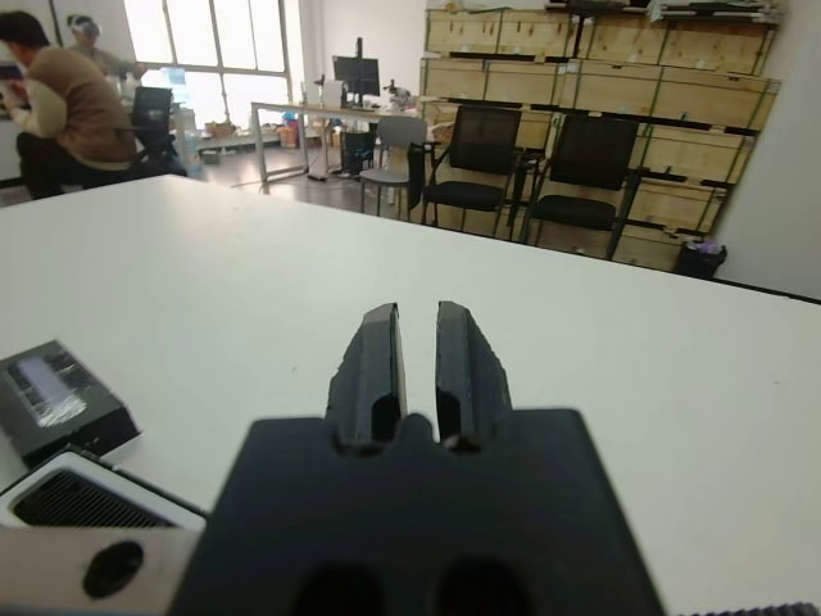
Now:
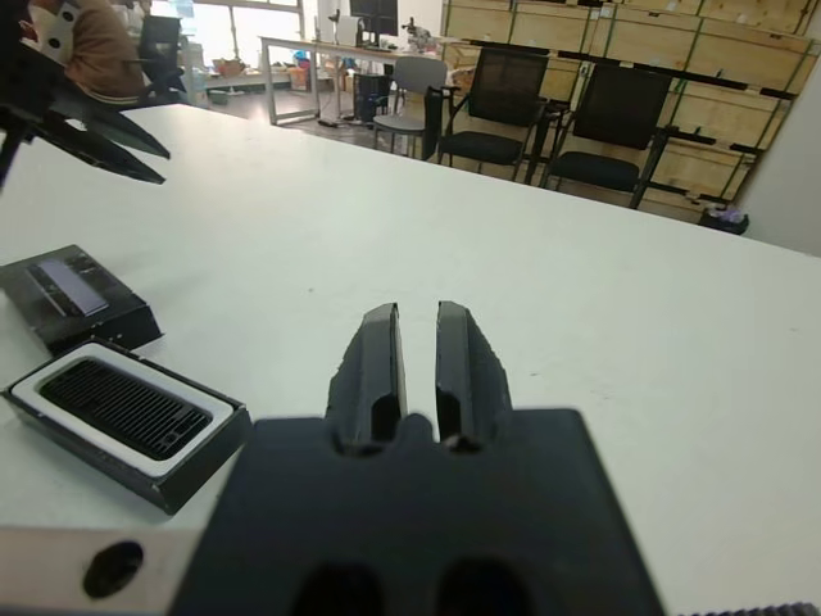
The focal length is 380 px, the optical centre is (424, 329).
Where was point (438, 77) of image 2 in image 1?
[419, 134]
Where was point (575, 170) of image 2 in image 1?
[554, 212]
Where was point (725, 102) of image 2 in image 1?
[691, 142]
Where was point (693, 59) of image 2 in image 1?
[657, 105]
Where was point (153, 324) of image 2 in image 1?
[130, 424]
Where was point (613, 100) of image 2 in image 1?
[585, 147]
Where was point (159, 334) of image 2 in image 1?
[136, 433]
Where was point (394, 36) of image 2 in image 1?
[377, 96]
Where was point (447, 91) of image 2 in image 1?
[428, 146]
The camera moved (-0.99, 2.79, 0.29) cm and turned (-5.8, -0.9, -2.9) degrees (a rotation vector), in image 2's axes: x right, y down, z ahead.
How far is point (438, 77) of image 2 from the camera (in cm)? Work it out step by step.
In image 1: (419, 134)
Lens distortion: small
With the camera's turn undone = (419, 134) rotated by (5.8, 0.9, 2.9) degrees = (436, 83)
Disparity in y = 83 − 77 = 6 px, too small to triangulate
Depth by eye ≈ 261.5 cm
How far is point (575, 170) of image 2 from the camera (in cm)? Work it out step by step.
In image 1: (554, 212)
Lens distortion: small
With the camera's turn undone = (554, 212) rotated by (5.8, 0.9, 2.9) degrees = (573, 175)
Disparity in y = 175 − 170 = 5 px, too small to triangulate
Depth by eye ≈ 214.4 cm
